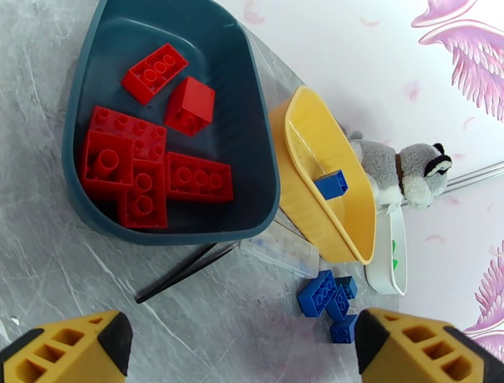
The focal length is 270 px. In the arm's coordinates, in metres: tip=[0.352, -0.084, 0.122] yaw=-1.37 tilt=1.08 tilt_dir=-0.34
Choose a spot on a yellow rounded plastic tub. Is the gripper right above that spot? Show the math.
Yellow rounded plastic tub: at (312, 147)
Where the gripper would land: (134, 306)
Offset right in the image ≈ 0.241 m
Offset up in the image ≈ 0.234 m
Image right, in the arm's axes = (cos(yaw), sin(yaw)) = (cos(-1.37), sin(-1.37)) = (0.199, -0.980)
Image up, in the arm's axes = (-sin(yaw), cos(yaw)) = (0.980, 0.199)
Move = offset right × image right + offset up × image up = 0.241 × (0.199, -0.980) + 0.234 × (0.980, 0.199) = (0.277, -0.190) m
Target = tip + move = (0.352, -0.084) + (0.277, -0.190) = (0.629, -0.274) m
Distance to move = √(0.277² + (-0.190)²) = 0.336 m
Lined up (within 0.02 m)? 0.336 ≥ 0.02, so no
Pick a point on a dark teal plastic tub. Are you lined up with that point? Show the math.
Dark teal plastic tub: at (128, 29)
Where the gripper would land: (134, 306)
Offset right in the image ≈ -0.067 m
Offset up in the image ≈ 0.247 m
Image right, in the arm's axes = (cos(yaw), sin(yaw)) = (cos(-1.37), sin(-1.37)) = (0.199, -0.980)
Image up, in the arm's axes = (-sin(yaw), cos(yaw)) = (0.980, 0.199)
Move = offset right × image right + offset up × image up = -0.067 × (0.199, -0.980) + 0.247 × (0.980, 0.199) = (0.229, 0.115) m
Target = tip + move = (0.352, -0.084) + (0.229, 0.115) = (0.581, 0.031) m
Distance to move = √(0.229² + 0.115²) = 0.256 m
Lined up (within 0.02 m)? 0.256 ≥ 0.02, so no
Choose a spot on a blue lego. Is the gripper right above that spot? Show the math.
Blue lego: at (314, 298)
Where the gripper would land: (134, 306)
Offset right in the image ≈ 0.208 m
Offset up in the image ≈ 0.009 m
Image right, in the arm's axes = (cos(yaw), sin(yaw)) = (cos(-1.37), sin(-1.37)) = (0.199, -0.980)
Image up, in the arm's axes = (-sin(yaw), cos(yaw)) = (0.980, 0.199)
Move = offset right × image right + offset up × image up = 0.208 × (0.199, -0.980) + 0.009 × (0.980, 0.199) = (0.050, -0.202) m
Target = tip + move = (0.352, -0.084) + (0.050, -0.202) = (0.402, -0.286) m
Distance to move = √(0.050² + (-0.202)²) = 0.208 m
Lined up (within 0.02 m)? 0.208 ≥ 0.02, so no
